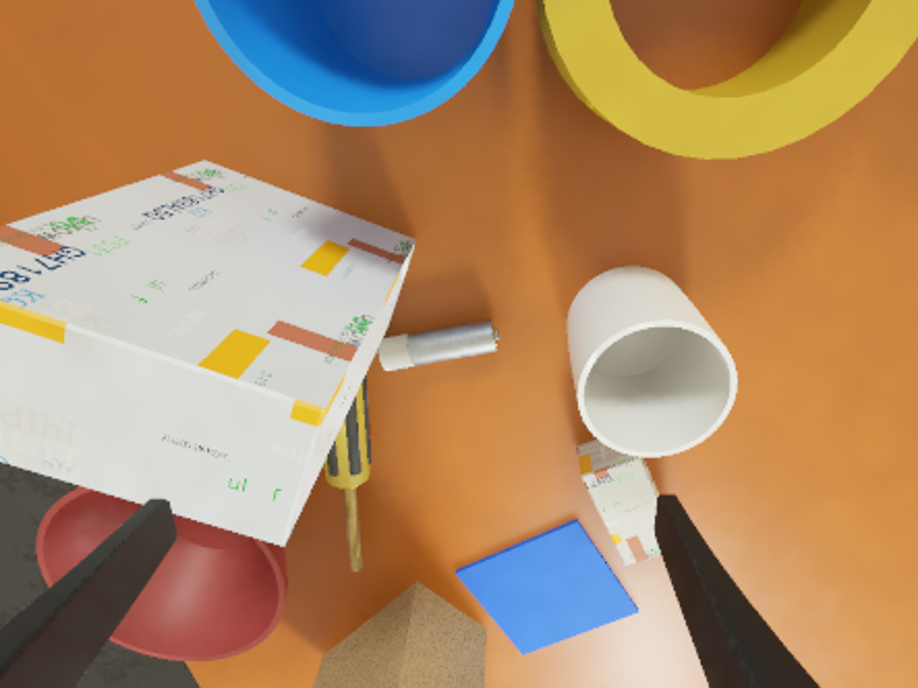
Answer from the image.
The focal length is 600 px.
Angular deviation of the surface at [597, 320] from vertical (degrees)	0°
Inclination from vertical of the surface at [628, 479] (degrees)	90°
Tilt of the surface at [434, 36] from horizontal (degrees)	0°
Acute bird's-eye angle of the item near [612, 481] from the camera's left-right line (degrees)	64°
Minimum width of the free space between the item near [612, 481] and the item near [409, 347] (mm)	66 millimeters
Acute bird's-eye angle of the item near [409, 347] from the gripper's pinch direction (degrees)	11°
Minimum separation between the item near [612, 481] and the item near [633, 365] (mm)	26 millimeters
